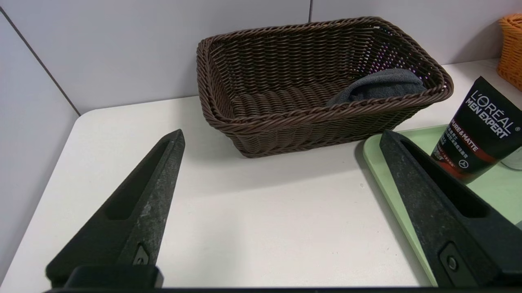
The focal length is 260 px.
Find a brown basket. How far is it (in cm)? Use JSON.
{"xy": [286, 122], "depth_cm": 27.2}
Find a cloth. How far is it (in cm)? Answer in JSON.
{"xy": [379, 85], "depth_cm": 32.8}
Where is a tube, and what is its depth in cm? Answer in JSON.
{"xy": [476, 130], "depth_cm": 25.8}
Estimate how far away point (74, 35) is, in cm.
36.5
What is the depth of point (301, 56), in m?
0.424
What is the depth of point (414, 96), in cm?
29.3
